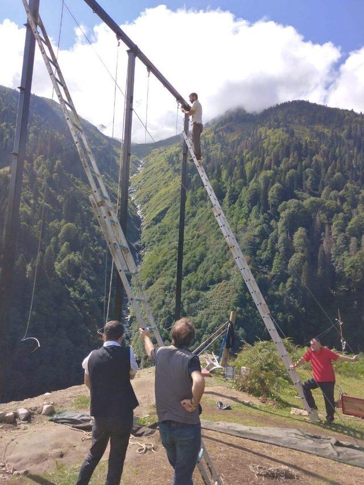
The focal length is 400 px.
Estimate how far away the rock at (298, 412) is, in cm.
878.9
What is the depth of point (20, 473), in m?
4.59
